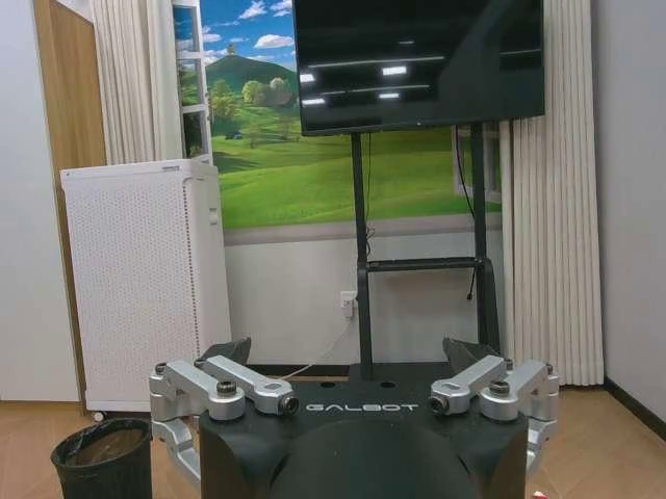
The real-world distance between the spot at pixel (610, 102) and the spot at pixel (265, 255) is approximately 1.59 m.
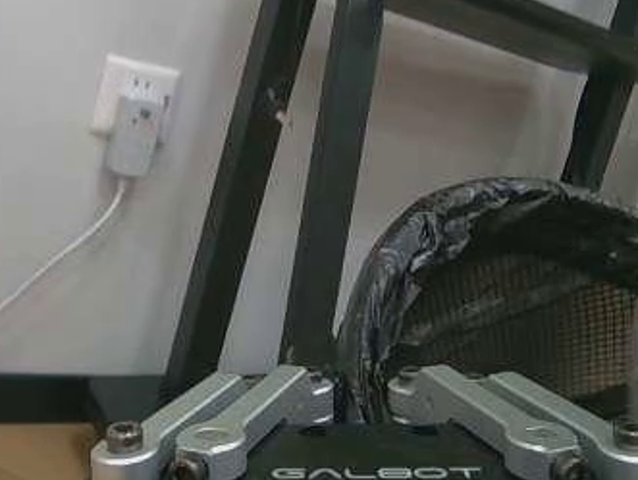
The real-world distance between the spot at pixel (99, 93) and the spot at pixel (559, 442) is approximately 0.74 m.
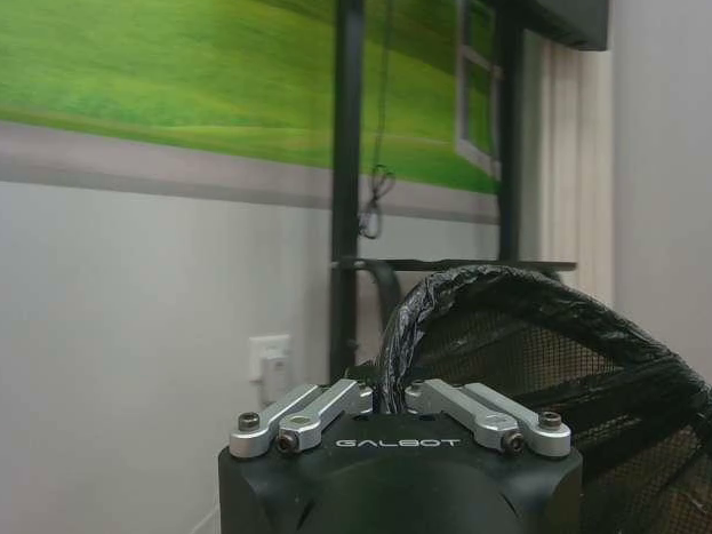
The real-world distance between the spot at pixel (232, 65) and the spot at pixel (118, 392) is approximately 0.60 m.
